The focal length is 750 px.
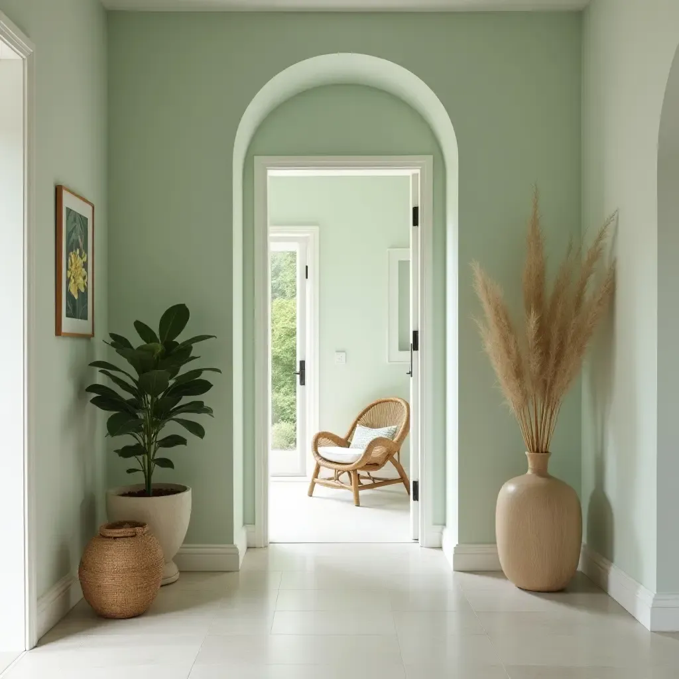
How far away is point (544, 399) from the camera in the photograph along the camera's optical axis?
3.44 metres

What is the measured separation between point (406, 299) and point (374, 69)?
8.36 feet

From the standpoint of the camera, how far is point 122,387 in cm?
329

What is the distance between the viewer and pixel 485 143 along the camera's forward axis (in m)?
3.71

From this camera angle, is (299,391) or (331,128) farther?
(299,391)

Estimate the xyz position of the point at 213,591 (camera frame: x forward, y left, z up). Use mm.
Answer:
(3395, 574, -1143)

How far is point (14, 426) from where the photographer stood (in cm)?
269

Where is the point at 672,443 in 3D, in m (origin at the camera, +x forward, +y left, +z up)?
(2.89, -1.28, -0.40)

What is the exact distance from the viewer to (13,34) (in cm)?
255

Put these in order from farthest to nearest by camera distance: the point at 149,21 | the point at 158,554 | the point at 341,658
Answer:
1. the point at 149,21
2. the point at 158,554
3. the point at 341,658

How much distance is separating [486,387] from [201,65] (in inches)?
84.3

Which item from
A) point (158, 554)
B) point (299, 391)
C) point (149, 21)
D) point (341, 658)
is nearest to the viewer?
point (341, 658)

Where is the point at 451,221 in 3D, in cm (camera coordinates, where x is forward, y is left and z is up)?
(388, -58, 61)

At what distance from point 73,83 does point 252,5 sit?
3.28ft

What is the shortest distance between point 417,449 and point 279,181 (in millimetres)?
2866

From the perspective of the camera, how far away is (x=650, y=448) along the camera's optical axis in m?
2.94

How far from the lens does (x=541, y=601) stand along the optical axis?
3.26 metres

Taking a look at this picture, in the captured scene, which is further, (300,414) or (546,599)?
(300,414)

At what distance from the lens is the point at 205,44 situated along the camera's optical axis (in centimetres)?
373

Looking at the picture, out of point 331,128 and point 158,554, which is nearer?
point 158,554

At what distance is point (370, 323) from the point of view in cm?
612

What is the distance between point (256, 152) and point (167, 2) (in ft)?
2.78

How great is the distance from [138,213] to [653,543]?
2769 millimetres
